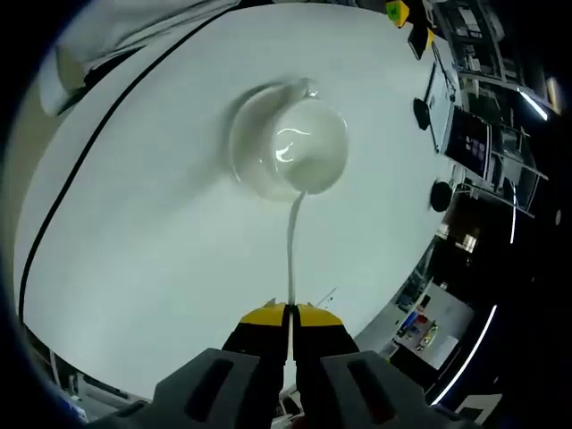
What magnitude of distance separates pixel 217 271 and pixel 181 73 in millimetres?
264

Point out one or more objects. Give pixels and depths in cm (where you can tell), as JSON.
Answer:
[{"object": "cup", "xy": [301, 156], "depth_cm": 22.3}, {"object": "thin white spoon", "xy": [291, 247]}]

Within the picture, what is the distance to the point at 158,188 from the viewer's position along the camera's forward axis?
0.568 ft

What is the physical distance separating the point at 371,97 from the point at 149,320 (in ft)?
1.845

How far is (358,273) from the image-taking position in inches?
19.06

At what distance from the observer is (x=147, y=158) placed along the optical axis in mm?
154

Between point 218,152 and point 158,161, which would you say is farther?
point 218,152

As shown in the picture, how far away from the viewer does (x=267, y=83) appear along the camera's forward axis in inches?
7.50

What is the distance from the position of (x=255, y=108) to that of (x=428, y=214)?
0.876m

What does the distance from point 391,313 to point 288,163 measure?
3.231 m

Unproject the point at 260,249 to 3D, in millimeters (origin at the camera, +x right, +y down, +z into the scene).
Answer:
(-44, 50, 280)

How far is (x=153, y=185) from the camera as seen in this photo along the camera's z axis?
0.552 ft

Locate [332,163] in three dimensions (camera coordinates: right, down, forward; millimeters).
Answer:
(50, -63, 213)

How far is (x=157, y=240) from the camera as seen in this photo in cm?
19.1

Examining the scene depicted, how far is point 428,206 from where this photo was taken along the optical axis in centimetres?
66.6

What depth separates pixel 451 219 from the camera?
3.780 metres
